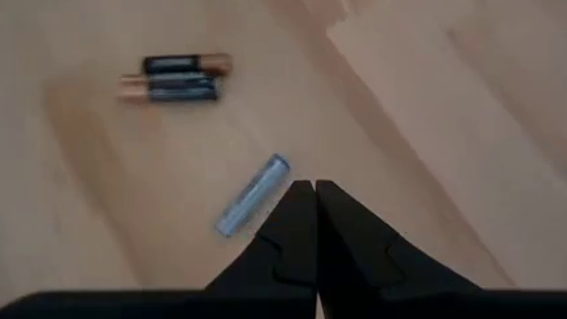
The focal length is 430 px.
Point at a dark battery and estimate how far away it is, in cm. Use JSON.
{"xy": [213, 63], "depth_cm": 20.5}
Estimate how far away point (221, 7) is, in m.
0.220
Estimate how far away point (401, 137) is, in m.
0.197
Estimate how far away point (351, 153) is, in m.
0.197
